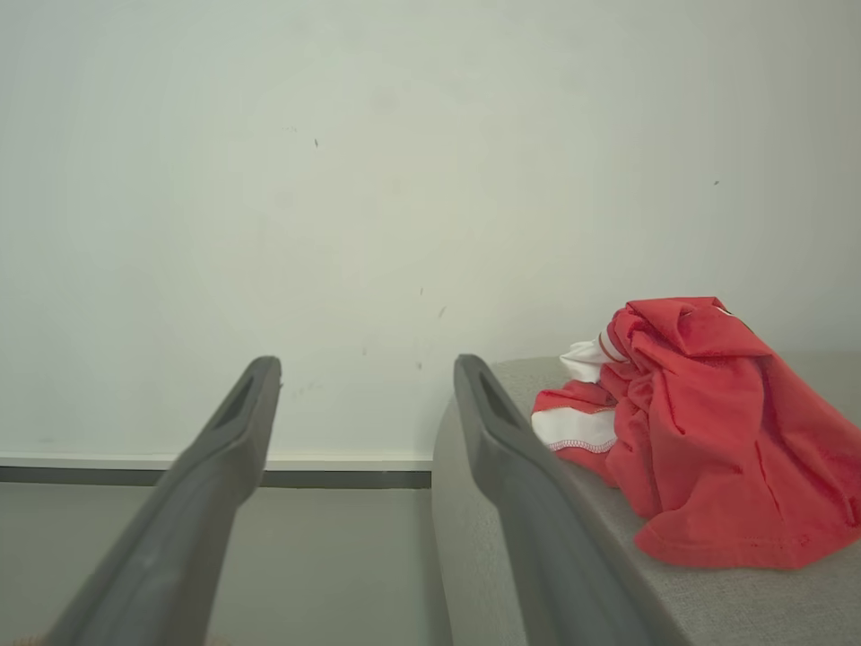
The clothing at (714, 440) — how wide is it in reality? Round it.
13cm
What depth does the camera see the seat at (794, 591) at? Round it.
24cm
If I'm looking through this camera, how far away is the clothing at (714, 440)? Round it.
25cm
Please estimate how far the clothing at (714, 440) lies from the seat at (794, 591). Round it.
10cm
